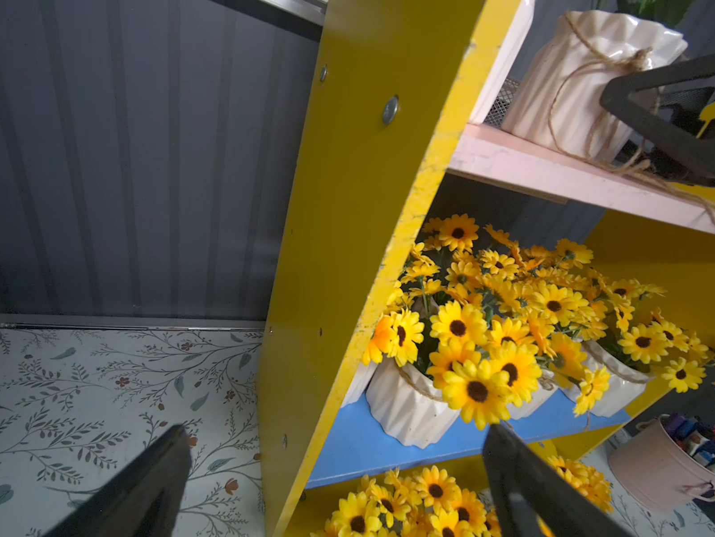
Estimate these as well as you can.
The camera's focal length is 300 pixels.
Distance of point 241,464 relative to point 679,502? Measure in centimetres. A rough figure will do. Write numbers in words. sixty-six centimetres
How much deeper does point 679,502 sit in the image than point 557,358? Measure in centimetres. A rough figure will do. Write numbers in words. twenty-five centimetres
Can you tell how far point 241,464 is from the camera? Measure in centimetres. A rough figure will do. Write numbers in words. thirty-six centimetres
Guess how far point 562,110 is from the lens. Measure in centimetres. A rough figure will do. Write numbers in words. twenty-three centimetres
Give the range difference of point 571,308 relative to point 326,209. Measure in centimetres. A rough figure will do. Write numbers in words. eleven centimetres
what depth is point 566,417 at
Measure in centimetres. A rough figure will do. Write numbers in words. forty-two centimetres
